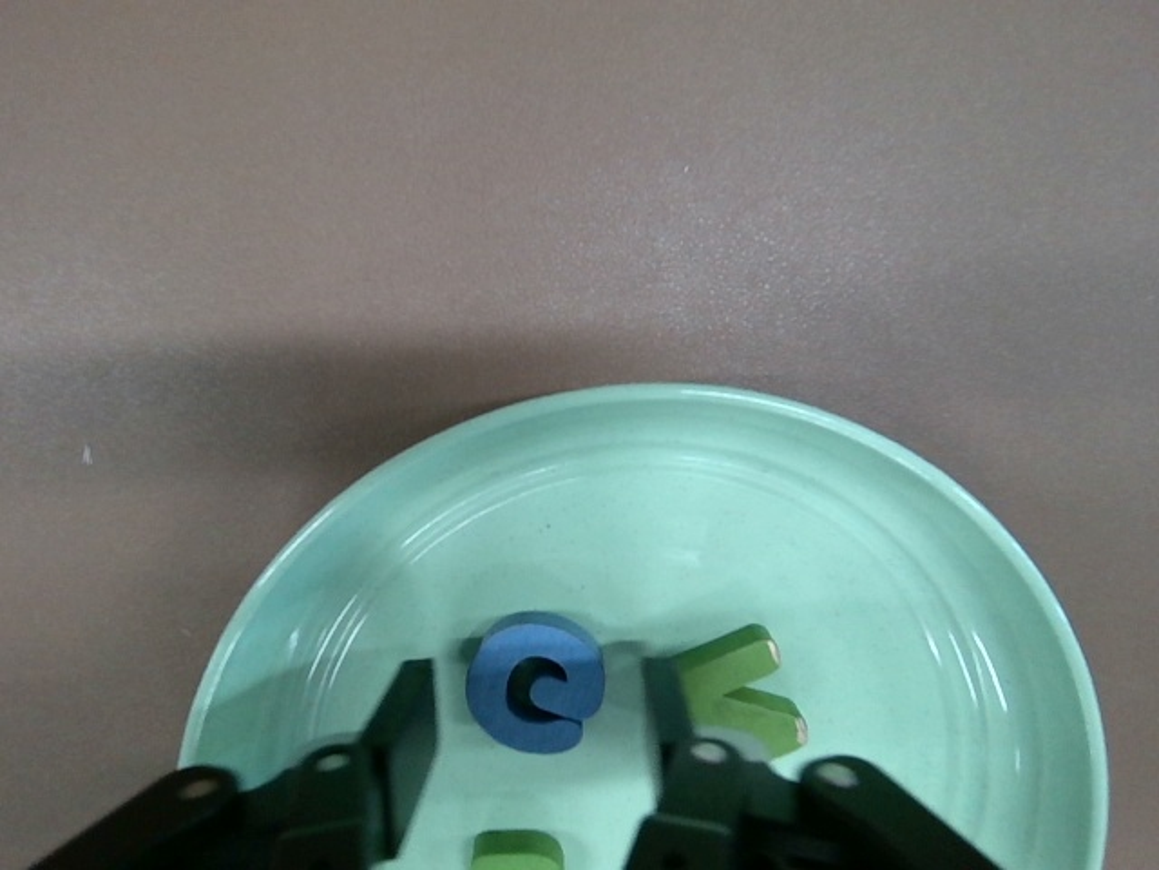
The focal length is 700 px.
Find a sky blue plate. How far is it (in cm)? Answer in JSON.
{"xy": [665, 515], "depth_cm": 15.7}
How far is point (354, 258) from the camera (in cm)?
15.2
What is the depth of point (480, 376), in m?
0.157
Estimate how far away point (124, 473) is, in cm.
15.7
